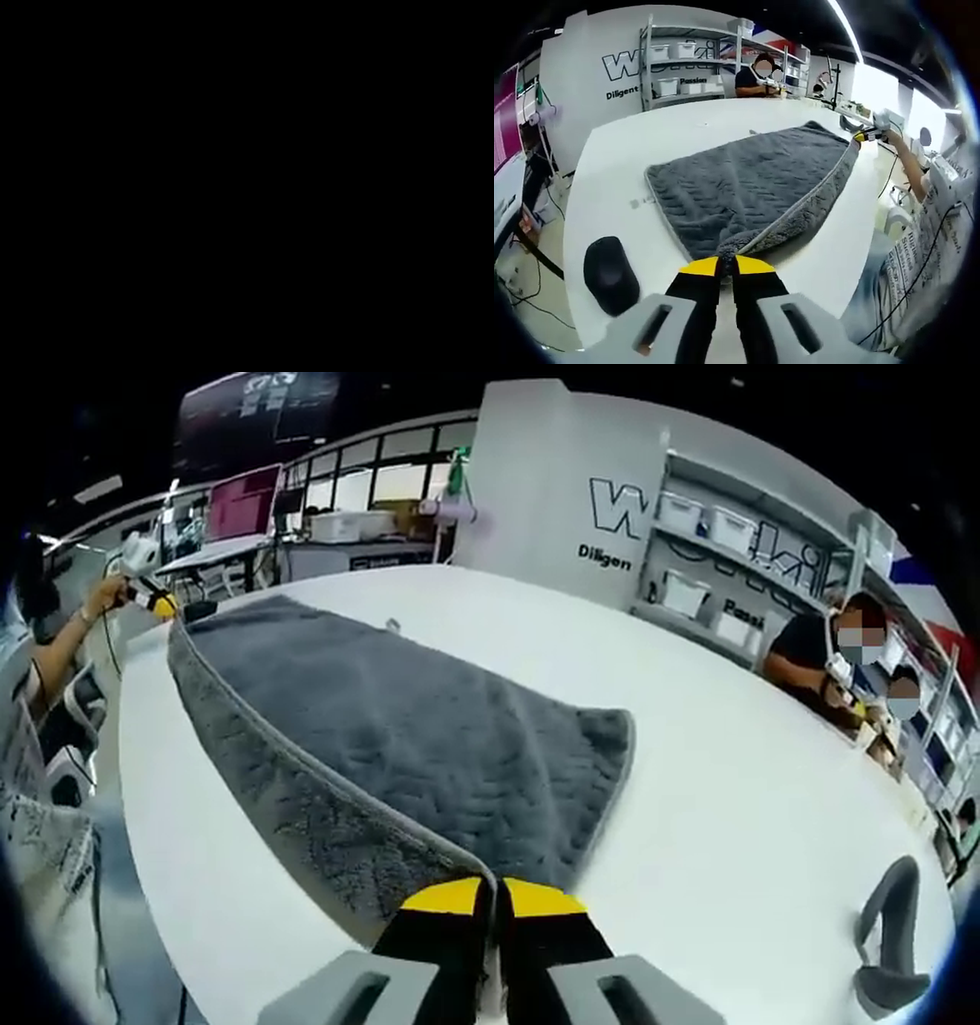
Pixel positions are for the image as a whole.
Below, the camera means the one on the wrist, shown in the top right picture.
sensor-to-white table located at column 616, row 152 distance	37.9 centimetres
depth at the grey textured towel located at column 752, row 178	27.8 centimetres
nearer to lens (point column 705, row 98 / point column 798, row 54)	point column 705, row 98
